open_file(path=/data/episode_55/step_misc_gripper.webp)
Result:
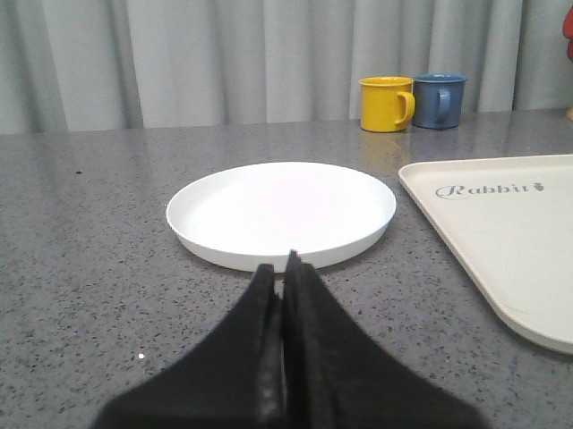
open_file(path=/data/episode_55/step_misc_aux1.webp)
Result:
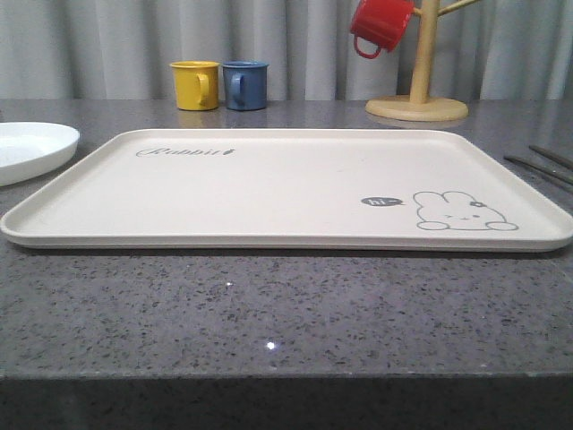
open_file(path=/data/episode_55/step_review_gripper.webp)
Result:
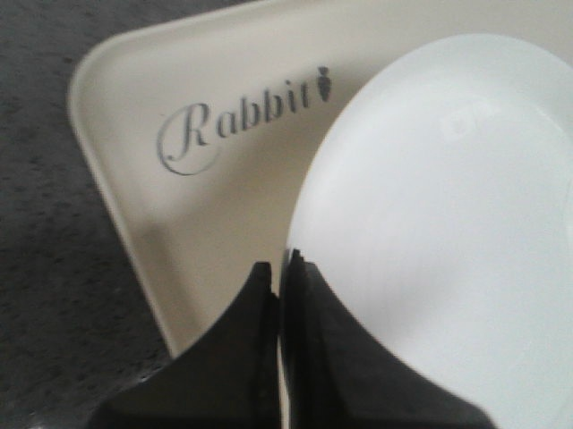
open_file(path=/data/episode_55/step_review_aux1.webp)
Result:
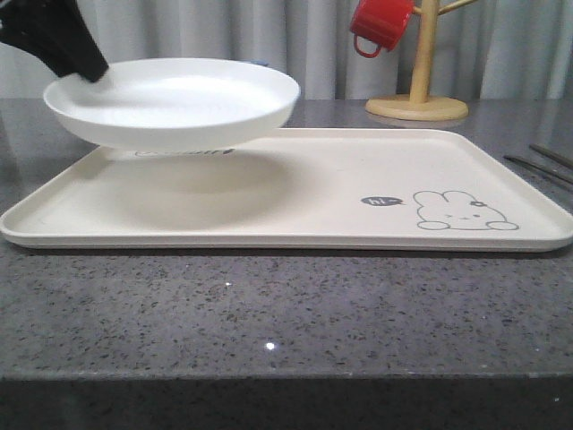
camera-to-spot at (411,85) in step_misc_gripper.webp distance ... 24.2 inches
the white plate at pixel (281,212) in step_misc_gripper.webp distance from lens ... 15.0 inches
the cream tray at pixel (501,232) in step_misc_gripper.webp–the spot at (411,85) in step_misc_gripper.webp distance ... 13.4 inches
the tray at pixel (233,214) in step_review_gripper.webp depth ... 8.1 inches
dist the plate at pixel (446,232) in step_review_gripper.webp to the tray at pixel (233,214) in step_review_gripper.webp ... 3.7 inches
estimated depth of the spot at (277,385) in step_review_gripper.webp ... 3.1 inches
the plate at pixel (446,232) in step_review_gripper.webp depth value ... 6.7 inches
